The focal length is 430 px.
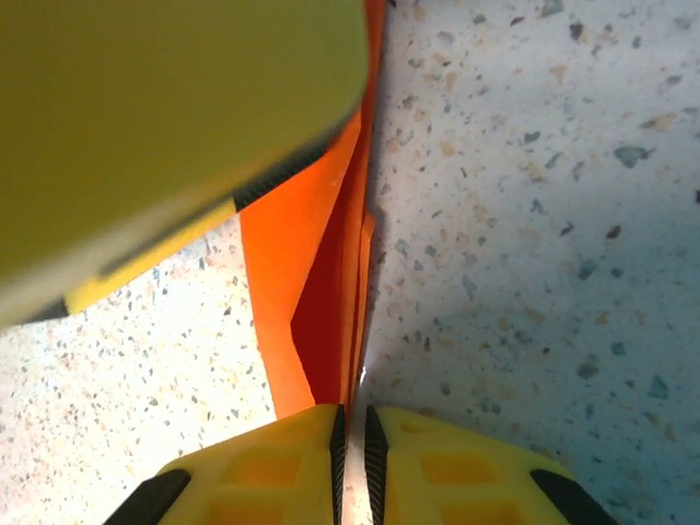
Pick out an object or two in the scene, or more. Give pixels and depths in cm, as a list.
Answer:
- orange sheet [318,275]: 9.2 cm

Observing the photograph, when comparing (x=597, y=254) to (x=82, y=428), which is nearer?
(x=597, y=254)

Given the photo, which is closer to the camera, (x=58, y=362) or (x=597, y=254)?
(x=597, y=254)

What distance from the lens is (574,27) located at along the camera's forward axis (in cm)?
6.6

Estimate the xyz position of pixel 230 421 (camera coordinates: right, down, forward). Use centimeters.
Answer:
(-3.3, 4.3, 11.8)

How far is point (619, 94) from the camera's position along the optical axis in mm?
64

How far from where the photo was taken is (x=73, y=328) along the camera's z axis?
157 millimetres

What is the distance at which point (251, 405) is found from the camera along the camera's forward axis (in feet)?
0.369

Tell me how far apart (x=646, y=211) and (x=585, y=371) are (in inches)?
1.07

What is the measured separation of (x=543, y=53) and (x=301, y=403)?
0.086 meters

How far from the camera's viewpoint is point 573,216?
0.069 m

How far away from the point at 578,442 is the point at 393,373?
3.5 cm

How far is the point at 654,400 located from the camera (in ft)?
0.217

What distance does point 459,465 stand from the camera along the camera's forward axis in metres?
0.069

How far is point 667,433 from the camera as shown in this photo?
0.066m

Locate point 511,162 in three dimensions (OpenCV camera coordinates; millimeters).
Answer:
(27, -18, 73)

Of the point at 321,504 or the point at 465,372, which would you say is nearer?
the point at 321,504

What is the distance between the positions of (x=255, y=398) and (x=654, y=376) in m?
0.087
